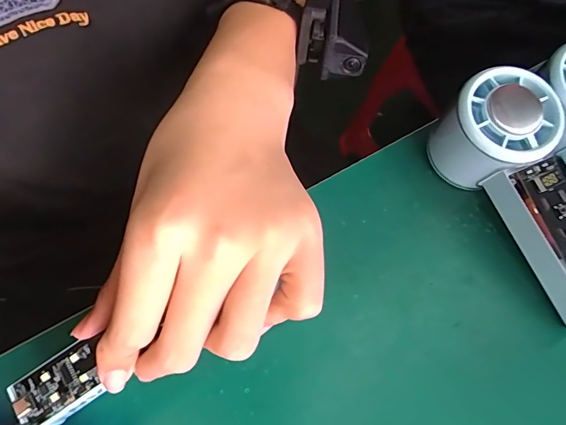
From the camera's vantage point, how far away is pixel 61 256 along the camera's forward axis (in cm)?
40.2

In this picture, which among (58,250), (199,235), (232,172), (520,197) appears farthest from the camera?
(58,250)

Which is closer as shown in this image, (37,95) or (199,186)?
(199,186)

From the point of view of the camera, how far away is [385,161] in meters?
0.282

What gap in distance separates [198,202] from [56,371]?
119 millimetres

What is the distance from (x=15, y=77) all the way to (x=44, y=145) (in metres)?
0.048

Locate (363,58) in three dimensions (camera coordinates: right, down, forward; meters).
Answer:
(0.050, -0.095, 0.251)

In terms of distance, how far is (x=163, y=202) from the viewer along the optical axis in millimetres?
159

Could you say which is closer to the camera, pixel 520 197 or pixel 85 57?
pixel 520 197

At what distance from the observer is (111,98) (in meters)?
0.292

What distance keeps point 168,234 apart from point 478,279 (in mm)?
191

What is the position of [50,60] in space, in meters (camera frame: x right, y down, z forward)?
(-0.143, -0.093, 0.253)

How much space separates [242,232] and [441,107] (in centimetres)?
49.8

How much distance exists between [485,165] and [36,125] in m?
0.283

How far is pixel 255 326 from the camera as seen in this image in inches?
6.57

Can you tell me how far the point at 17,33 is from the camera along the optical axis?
0.234 m

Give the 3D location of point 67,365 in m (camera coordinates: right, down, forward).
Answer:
(-0.106, 0.075, 0.202)

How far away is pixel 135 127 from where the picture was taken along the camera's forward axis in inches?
12.33

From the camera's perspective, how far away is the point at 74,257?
1.326 ft

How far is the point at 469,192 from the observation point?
0.266m

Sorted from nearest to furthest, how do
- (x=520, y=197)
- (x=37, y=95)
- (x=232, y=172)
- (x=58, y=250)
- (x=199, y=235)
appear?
(x=199, y=235) → (x=232, y=172) → (x=520, y=197) → (x=37, y=95) → (x=58, y=250)

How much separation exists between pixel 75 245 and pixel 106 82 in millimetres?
190

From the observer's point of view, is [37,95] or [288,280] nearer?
[288,280]
